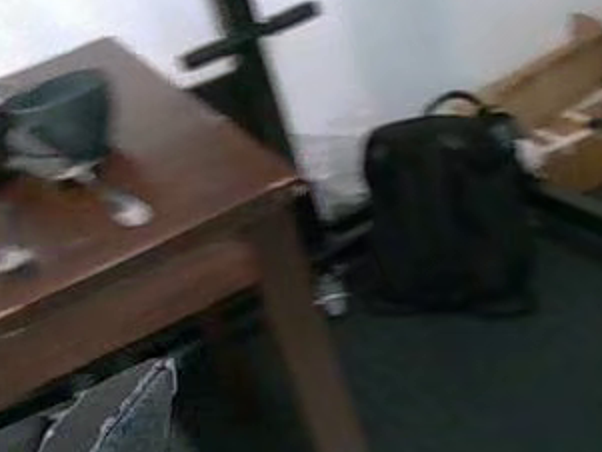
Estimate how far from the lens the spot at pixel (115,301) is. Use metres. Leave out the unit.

0.548

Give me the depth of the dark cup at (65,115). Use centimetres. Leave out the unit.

69.3

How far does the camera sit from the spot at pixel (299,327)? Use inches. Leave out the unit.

24.4

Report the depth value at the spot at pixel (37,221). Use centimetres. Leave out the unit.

64.2

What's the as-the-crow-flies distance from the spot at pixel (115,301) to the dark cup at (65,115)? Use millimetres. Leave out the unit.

215

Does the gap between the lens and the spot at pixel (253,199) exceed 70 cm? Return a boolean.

False

